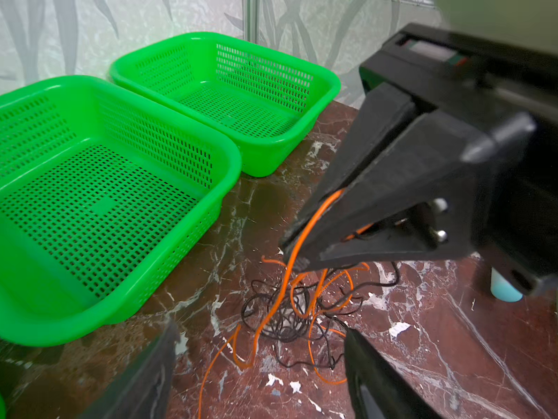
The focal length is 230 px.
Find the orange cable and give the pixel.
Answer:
(266, 318)

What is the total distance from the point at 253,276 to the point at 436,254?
0.728 feet

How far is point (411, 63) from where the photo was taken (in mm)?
95

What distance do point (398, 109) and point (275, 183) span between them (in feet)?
1.023

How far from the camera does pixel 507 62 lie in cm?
7.5

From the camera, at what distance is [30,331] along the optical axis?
0.150m

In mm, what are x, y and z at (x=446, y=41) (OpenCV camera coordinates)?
(61, -58, 91)

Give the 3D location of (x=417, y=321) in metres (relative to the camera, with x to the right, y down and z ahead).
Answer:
(0.159, 0.121, 0.287)

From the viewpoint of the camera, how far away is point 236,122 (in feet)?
1.579

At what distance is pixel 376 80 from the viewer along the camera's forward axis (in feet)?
0.344

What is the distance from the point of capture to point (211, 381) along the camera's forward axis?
8.94 inches

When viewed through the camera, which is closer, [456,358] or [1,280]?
[1,280]

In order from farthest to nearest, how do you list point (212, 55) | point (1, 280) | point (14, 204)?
point (212, 55)
point (14, 204)
point (1, 280)

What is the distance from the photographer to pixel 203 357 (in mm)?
238

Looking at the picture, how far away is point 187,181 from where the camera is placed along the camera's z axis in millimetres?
363

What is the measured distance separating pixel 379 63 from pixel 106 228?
1.163ft

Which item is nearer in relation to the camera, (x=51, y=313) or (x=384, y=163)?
(x=384, y=163)

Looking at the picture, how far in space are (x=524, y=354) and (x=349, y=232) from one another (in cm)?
33.3
